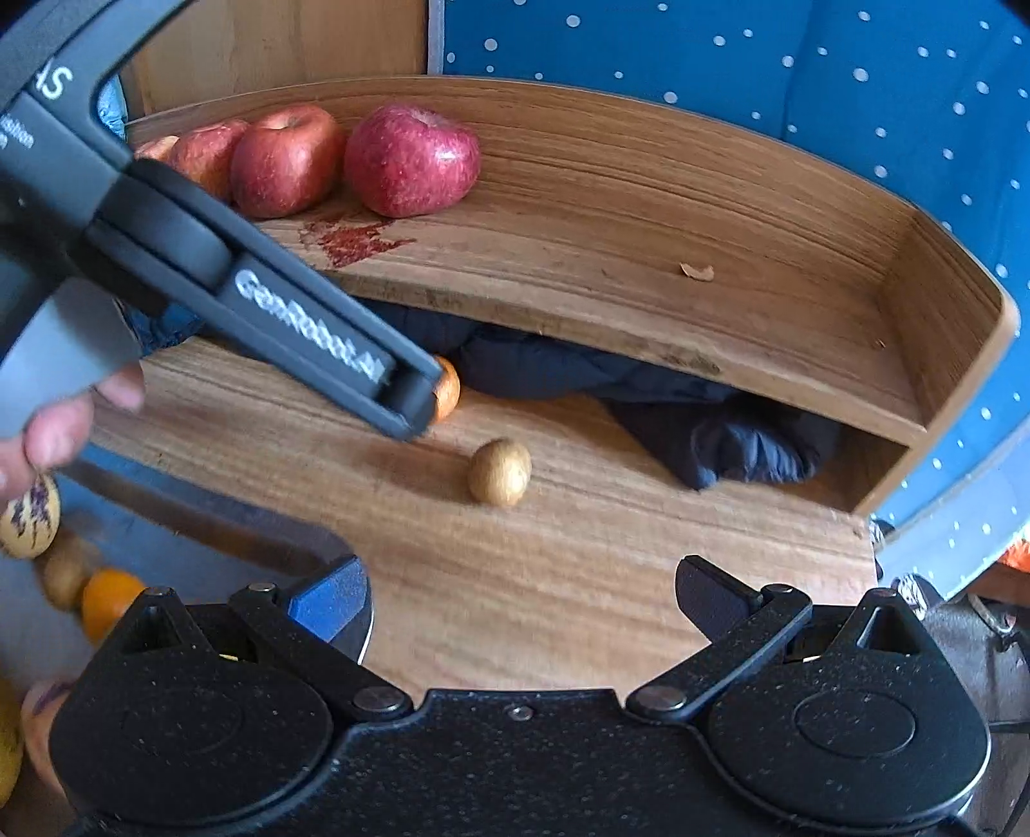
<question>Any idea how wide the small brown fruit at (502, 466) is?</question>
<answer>~2.4 centimeters</answer>
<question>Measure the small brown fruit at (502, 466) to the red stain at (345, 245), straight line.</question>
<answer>~13.0 centimeters</answer>
